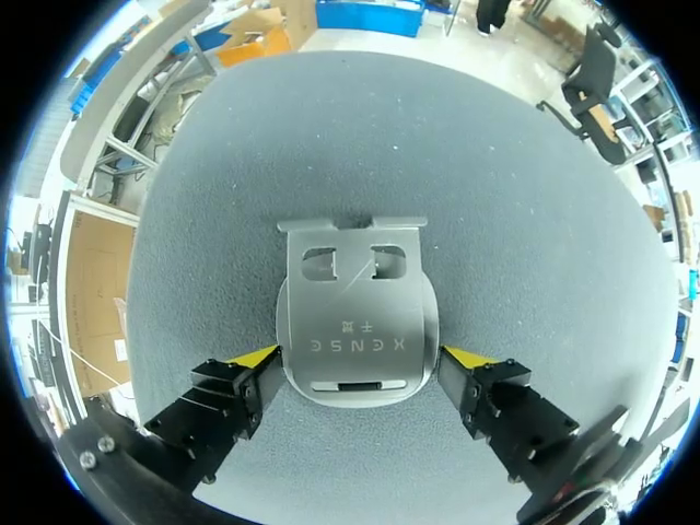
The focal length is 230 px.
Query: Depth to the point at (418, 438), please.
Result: 11.2 centimeters
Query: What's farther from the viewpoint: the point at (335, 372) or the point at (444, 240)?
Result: the point at (444, 240)
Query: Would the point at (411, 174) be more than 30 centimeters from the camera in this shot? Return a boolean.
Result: false
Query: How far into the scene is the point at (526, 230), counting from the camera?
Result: 12.0 centimeters
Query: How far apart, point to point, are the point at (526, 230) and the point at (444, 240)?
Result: 6.3 centimeters
